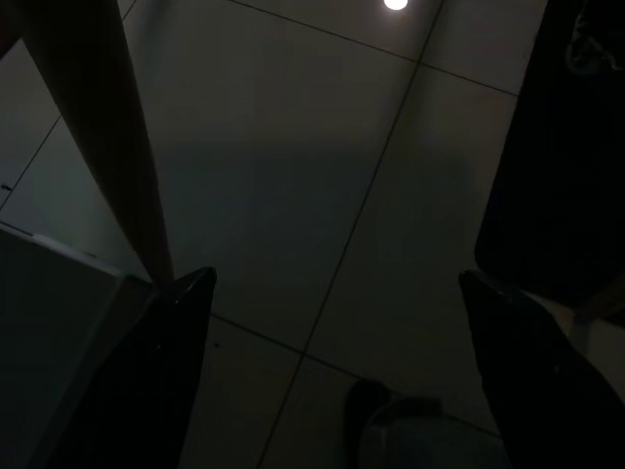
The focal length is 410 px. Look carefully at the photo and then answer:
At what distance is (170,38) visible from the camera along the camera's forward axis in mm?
828

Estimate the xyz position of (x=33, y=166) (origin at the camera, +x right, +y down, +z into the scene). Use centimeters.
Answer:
(-52.6, -12.8, 75.2)

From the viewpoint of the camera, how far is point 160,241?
0.477 metres

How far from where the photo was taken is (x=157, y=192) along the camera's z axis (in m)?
0.397

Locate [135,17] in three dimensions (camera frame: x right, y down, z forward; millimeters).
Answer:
(-373, -457, 841)

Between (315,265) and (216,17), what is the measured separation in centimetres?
56.8

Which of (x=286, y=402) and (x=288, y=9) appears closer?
(x=286, y=402)

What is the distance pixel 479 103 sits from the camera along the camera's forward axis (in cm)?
78.8

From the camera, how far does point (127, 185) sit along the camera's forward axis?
1.129 feet

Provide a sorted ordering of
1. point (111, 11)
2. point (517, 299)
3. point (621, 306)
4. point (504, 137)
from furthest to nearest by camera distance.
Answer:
point (504, 137) > point (621, 306) > point (111, 11) > point (517, 299)

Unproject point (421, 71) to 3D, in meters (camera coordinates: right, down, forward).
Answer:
(0.219, -0.327, 0.809)

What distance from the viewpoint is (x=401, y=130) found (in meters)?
0.773

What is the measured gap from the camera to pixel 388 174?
747 millimetres

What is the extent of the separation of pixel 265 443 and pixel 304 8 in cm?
83.4

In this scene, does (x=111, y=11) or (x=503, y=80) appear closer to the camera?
(x=111, y=11)

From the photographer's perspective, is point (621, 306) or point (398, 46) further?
point (398, 46)

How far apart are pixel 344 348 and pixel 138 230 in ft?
1.270

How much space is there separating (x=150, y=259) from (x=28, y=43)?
321mm

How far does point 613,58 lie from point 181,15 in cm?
83.1

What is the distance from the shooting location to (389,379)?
2.119 feet

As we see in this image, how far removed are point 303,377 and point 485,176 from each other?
484mm

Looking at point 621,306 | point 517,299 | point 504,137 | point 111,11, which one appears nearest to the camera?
point 517,299

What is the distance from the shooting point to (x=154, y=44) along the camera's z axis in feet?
2.705
